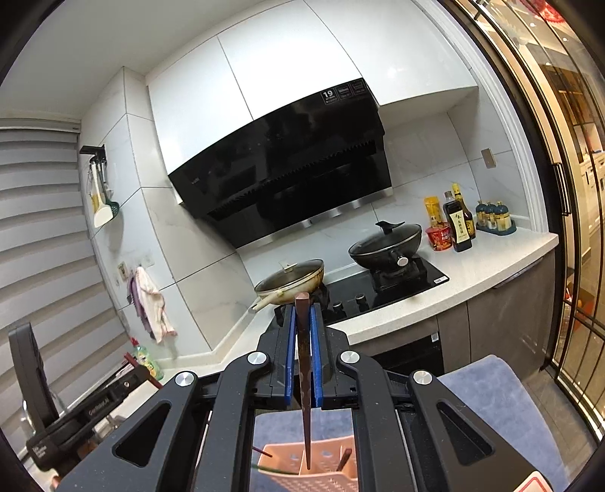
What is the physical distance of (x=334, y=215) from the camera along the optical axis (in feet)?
3.761

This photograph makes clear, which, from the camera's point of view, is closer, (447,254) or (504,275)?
(504,275)

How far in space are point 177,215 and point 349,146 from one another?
758 mm

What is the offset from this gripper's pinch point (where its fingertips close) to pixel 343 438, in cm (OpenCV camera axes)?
(5.4, 22.6, 12.6)

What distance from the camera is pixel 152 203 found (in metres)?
0.758

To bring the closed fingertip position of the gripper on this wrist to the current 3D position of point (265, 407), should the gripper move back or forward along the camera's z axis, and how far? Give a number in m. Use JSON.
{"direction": "back", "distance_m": 0.065}

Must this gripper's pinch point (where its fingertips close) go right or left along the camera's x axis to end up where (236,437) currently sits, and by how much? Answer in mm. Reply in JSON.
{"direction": "left", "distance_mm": 18}

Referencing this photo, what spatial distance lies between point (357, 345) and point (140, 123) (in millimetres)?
1269

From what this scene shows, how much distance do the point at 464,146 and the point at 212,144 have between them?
1.271m

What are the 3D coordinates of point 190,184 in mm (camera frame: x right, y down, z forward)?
(-481, -296, 876)

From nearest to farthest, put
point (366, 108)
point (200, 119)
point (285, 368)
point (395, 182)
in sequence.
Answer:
point (285, 368) < point (366, 108) < point (200, 119) < point (395, 182)

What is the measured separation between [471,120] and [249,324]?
1.516 m

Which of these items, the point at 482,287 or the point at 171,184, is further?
the point at 171,184

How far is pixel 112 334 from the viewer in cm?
78.8

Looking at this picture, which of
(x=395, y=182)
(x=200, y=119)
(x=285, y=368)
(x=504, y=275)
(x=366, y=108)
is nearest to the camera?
(x=285, y=368)

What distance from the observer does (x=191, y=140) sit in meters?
0.819

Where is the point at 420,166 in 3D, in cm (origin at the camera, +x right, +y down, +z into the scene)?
(61.5, -46.2, 106.9)

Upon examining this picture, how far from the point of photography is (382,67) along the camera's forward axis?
2.128ft

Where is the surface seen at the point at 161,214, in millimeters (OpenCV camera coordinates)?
(-562, -155, 789)

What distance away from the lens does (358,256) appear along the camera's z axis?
0.872 meters

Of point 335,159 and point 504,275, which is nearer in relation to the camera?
point 504,275

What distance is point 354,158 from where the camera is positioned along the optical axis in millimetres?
925

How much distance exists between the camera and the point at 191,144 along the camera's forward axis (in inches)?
32.41

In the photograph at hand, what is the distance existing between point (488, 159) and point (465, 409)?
4.072 feet

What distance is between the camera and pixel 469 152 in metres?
0.949

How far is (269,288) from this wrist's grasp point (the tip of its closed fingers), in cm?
79.1

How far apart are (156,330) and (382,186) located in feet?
3.858
